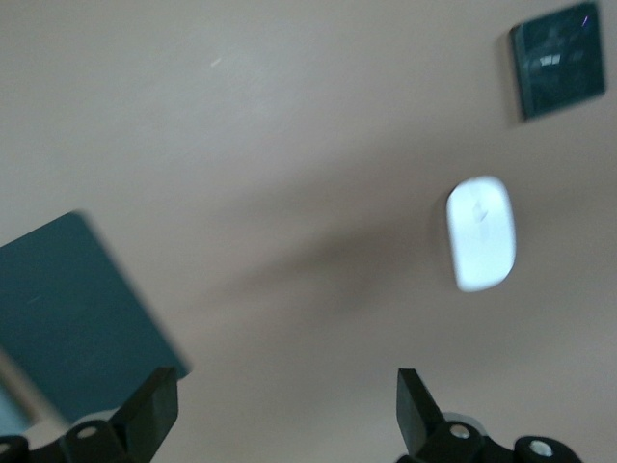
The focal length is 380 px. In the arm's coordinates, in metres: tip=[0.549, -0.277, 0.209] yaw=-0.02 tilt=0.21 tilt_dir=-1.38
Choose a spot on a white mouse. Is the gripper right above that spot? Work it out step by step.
White mouse: pixel (480, 219)
Where the gripper would land: (290, 234)
Gap right in the picture ~ 0.184 m
Gap up in the picture ~ 0.014 m
Picture right, in the arm's axes = (cos(yaw), sin(yaw)) = (cos(-0.02), sin(-0.02)) = (1.000, -0.020)
Picture up, in the arm's axes = (-sin(yaw), cos(yaw)) = (0.020, 1.000)
Move = gap right * picture right + gap up * picture up = 0.184 * (1.000, -0.020) + 0.014 * (0.020, 1.000) = (0.184, 0.010) m
New position = tip + move = (0.549, -0.277) + (0.184, 0.010) = (0.733, -0.267) m
Distance to move = sqrt(0.184**2 + 0.010**2) = 0.184 m
Lined up (within 0.02 m)? 0.184 >= 0.02, so no
